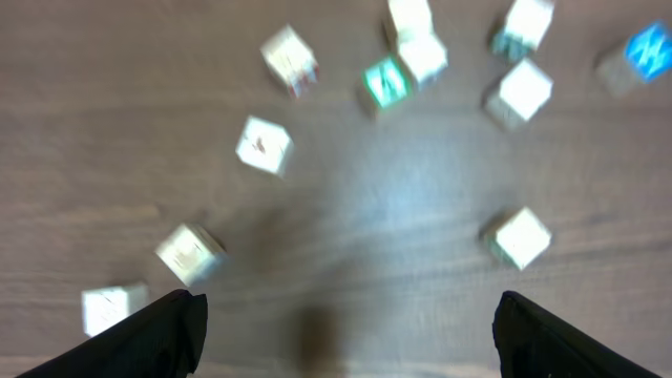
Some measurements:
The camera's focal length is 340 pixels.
**Sideways distance, fingertips to the green-sided wooden cube located at <385, 84>? A rough figure will do.**
4 cm right.

**Which way is the pale cube located at <190, 251> from the gripper, left or right?**
Left.

**I need to know whether the white cube located at <265, 145> is less than 12 cm from the hand's fingertips. Answer yes or no.**
No.

